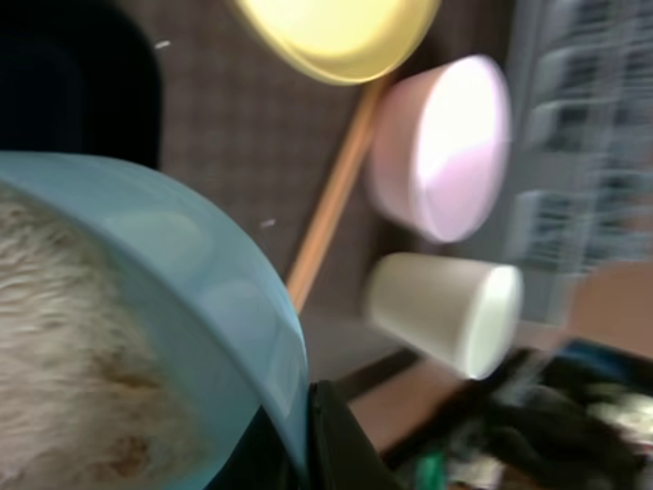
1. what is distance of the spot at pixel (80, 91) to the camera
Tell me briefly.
Looking through the camera, the spot at pixel (80, 91) is about 16.0 cm away.
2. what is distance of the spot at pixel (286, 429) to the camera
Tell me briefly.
Looking through the camera, the spot at pixel (286, 429) is about 6.9 cm away.
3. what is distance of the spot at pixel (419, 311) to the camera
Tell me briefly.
Looking through the camera, the spot at pixel (419, 311) is about 29.0 cm away.
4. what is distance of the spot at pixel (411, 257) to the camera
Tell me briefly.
Looking through the camera, the spot at pixel (411, 257) is about 32.5 cm away.
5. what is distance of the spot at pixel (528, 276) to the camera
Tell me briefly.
Looking through the camera, the spot at pixel (528, 276) is about 37.9 cm away.
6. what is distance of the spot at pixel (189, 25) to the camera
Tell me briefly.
Looking through the camera, the spot at pixel (189, 25) is about 18.9 cm away.
